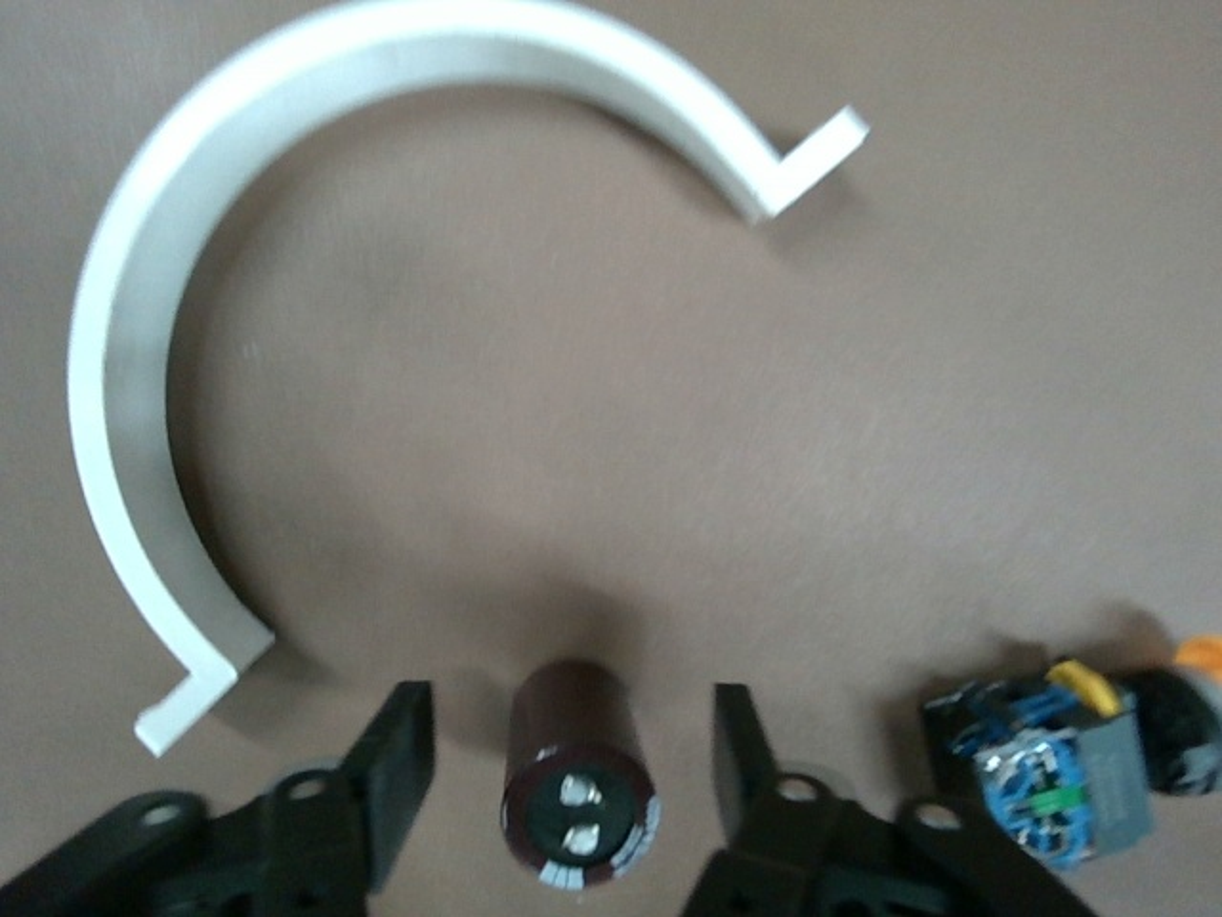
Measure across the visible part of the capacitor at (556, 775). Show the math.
Actual size ≈ 2.6 cm
Edges: (506, 775), (648, 775)
Apparent size = 648 − 506 = 142 px
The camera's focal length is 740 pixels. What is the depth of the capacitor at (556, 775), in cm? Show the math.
Distance from the camera = focal length × actual size ÷ apparent size = 740 × 2.6 ÷ 142 = 13.5 cm
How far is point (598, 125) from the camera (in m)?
0.17
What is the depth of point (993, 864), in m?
0.10
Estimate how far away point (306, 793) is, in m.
0.11
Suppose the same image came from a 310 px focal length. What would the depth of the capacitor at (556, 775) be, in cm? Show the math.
Distance from the camera = focal length × actual size ÷ apparent size = 310 × 2.6 ÷ 142 = 5.7 cm
